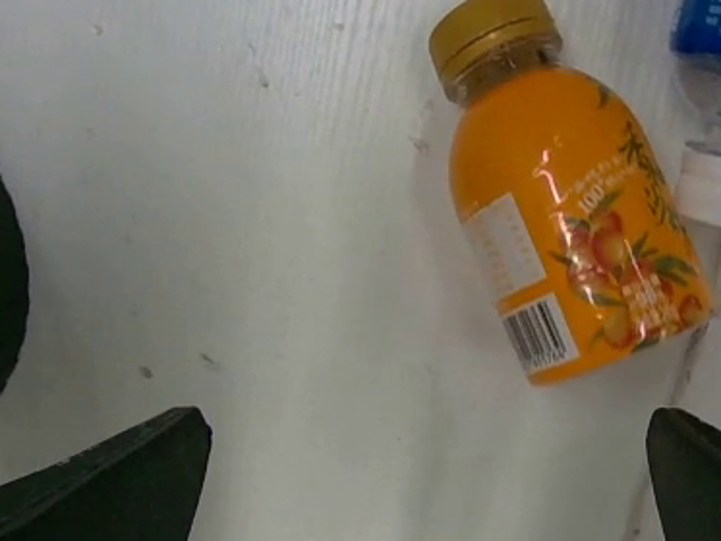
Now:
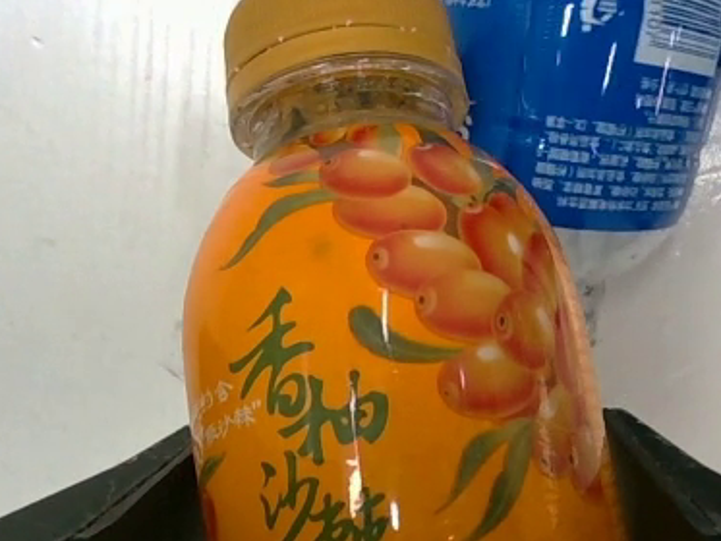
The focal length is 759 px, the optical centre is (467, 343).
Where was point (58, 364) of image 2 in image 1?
[333, 133]
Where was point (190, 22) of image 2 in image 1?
out of view
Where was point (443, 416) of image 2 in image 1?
moved
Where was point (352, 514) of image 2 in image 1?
moved
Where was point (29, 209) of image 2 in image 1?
[336, 1]
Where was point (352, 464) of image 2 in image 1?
moved
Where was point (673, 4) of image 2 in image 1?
moved
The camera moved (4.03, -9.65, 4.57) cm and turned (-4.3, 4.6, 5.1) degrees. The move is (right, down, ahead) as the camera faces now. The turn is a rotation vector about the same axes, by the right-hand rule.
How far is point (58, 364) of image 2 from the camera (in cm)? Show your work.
Match in image 1: (333, 133)
Lens distortion: small
With the camera's turn undone = (333, 133) rotated by (4.3, -4.6, -5.1) degrees = (243, 82)
Shift in y = 82 - 364 = -282 px
Pixels from centre = 82 - 343 = -261 px
Depth = (focal length * move down - pixels from centre * move ahead) / shift = (759 * (-9.65) - (-261) * 4.57) / (-282) = (-7324.35 - (-1192.77)) / (-282) = -6131.58 / (-282) = 21.7 cm
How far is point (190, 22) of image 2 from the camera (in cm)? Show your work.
Match in image 1: out of view, so can't triangulate
Depth: about 18.5 cm
